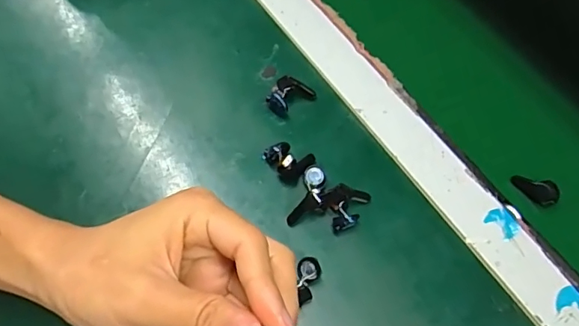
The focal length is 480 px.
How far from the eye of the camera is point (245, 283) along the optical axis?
0.211 metres

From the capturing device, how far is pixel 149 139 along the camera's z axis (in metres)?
0.352

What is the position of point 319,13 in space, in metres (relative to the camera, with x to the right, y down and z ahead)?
(0.026, -0.129, 0.414)

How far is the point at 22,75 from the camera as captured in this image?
371 mm

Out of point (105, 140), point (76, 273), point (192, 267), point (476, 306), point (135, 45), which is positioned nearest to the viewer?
point (76, 273)

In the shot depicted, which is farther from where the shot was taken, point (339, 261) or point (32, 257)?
point (339, 261)

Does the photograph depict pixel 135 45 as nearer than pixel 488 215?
No

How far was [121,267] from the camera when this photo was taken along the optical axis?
220 millimetres

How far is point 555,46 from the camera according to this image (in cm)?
208.7

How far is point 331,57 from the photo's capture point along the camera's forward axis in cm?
39.5

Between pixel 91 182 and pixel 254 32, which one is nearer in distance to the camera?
pixel 91 182

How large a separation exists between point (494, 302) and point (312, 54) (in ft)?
0.755

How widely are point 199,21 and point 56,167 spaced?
0.163 metres

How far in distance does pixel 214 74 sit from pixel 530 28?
88.73 inches

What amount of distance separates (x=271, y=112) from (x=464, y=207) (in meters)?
0.157

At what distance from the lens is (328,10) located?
0.415m

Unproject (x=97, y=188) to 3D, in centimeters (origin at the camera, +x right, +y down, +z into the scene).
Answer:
(-13.2, 1.7, 33.3)

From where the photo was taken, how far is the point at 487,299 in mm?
311

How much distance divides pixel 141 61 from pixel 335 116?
0.161 meters

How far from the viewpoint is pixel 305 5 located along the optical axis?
0.419 m

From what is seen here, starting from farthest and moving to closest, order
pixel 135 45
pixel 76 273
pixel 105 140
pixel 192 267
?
pixel 135 45 → pixel 105 140 → pixel 192 267 → pixel 76 273

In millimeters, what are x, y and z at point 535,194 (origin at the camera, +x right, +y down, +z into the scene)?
(172, 22, 338)

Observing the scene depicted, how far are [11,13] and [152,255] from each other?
0.963 feet
